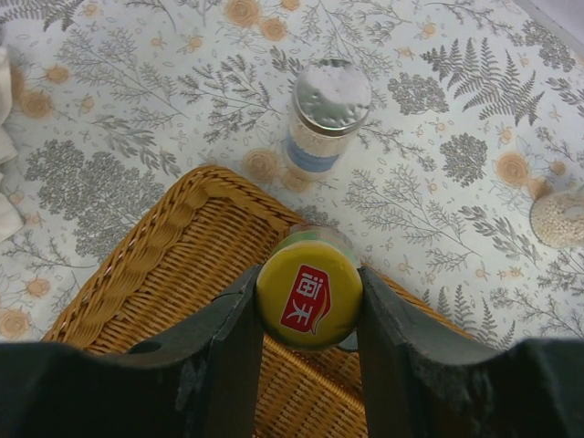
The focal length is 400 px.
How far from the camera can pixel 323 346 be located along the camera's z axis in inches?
4.70

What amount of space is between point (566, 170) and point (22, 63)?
24.28 inches

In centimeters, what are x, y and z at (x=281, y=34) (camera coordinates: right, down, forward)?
(-1.2, -21.0, 45.0)

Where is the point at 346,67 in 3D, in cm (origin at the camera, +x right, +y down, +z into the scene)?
(4.0, -11.0, 28.5)

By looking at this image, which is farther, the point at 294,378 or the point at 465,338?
the point at 294,378

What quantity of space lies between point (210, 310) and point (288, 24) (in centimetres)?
43.2

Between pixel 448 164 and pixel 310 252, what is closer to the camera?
pixel 310 252

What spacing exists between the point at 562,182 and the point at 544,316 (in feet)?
0.519

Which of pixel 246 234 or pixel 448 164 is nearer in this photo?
pixel 246 234

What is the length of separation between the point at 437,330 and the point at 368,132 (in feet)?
1.250

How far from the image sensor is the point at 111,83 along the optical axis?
1.409ft

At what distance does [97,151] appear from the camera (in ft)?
1.370

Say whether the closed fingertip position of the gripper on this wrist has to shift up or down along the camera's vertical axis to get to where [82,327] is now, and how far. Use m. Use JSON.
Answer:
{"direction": "down", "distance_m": 0.074}

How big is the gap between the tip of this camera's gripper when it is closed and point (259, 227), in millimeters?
259

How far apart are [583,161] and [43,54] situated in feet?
2.036

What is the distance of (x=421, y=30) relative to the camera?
46.2 centimetres

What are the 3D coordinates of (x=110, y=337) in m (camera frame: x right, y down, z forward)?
(-0.173, 0.113, 0.383)

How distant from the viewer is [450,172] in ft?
1.436

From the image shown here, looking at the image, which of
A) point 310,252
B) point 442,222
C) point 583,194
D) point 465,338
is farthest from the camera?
point 442,222

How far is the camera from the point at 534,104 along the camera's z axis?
1.501ft

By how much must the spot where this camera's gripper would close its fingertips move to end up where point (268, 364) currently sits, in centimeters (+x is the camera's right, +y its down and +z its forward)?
(-3.0, 12.4, 24.1)

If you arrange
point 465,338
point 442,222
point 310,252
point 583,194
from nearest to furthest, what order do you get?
point 465,338
point 310,252
point 583,194
point 442,222

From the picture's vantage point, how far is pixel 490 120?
450 mm

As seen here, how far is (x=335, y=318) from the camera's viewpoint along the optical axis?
0.117 meters

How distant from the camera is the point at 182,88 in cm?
43.3

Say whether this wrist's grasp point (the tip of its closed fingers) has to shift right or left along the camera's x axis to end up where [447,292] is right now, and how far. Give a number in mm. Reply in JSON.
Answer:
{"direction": "right", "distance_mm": 161}

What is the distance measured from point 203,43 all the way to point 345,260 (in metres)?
0.403
